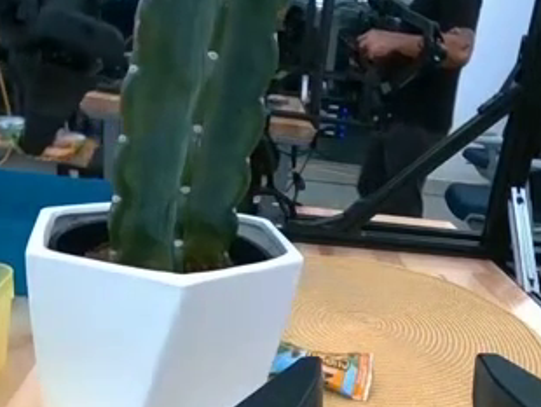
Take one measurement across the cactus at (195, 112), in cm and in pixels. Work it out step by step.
Physical span ≈ 6.5 cm
Opposite edges: (122, 99), (263, 125)
Span in the image = √((263 - 122)² + (125 - 99)²) = 143 px
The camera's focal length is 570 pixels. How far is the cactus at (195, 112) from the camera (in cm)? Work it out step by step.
Distance = focal length × physical span / span in the image = 570 × 6.5 / 143 = 25.9 cm
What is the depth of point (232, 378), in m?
0.31
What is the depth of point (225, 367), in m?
0.30
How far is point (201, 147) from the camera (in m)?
0.28
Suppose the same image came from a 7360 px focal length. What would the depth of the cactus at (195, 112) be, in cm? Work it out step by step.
Distance = focal length × physical span / span in the image = 7360 × 6.5 / 143 = 334.5 cm
